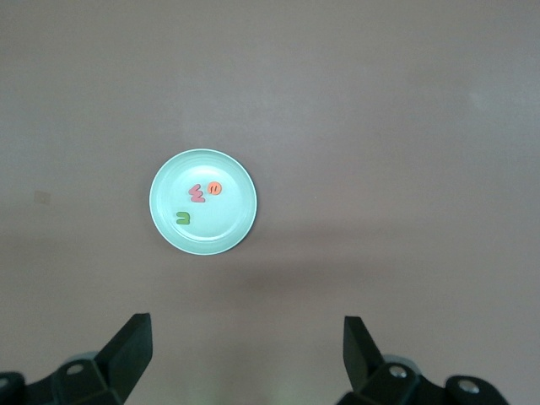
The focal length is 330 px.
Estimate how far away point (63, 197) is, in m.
0.625
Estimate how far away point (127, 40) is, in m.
0.591
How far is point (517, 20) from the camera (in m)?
0.591
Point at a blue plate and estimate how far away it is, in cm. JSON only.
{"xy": [203, 197], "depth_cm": 62.3}
